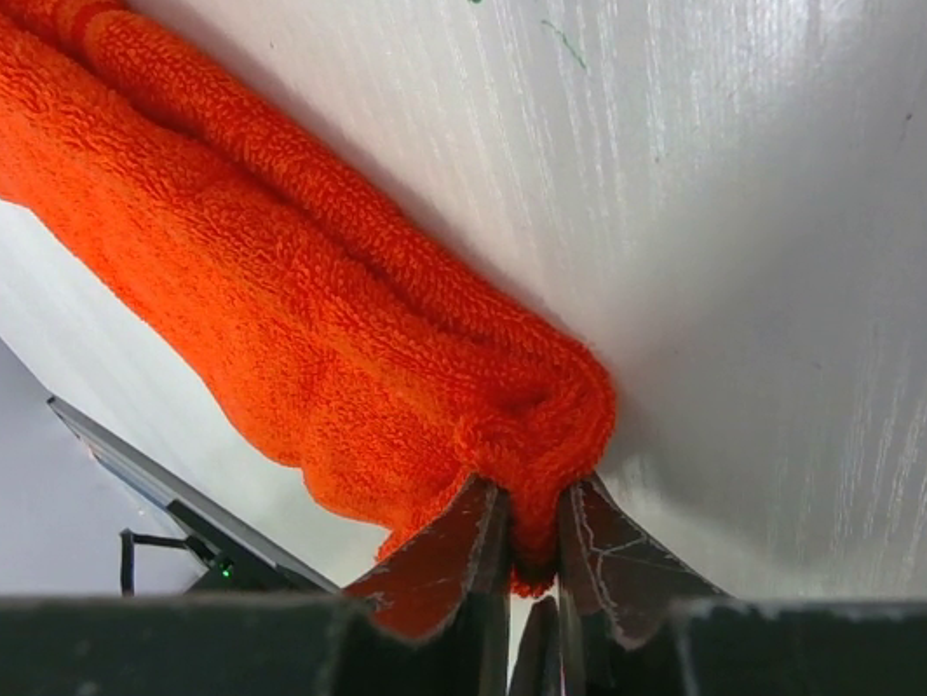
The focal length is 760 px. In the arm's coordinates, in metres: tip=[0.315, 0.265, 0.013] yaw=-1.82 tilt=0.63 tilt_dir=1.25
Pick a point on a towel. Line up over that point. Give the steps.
Towel: at (394, 381)
Spot straight below the gripper: (555, 435)
Gap right in the image ≈ -0.022 m
Gap up in the image ≈ 0.021 m
Image right, in the arm's axes = (cos(yaw), sin(yaw)) = (cos(-1.82), sin(-1.82)) = (-0.247, -0.969)
Image up, in the arm's axes = (-sin(yaw), cos(yaw)) = (0.969, -0.247)
Move = gap right * image right + gap up * image up = -0.022 * (-0.247, -0.969) + 0.021 * (0.969, -0.247) = (0.026, 0.016) m
Target = tip + move = (0.315, 0.265) + (0.026, 0.016) = (0.341, 0.281) m
Distance to move = sqrt(0.026^2 + 0.016^2) = 0.031 m
Lined up to begin with (within 0.02 m)? 0.031 >= 0.02, so no
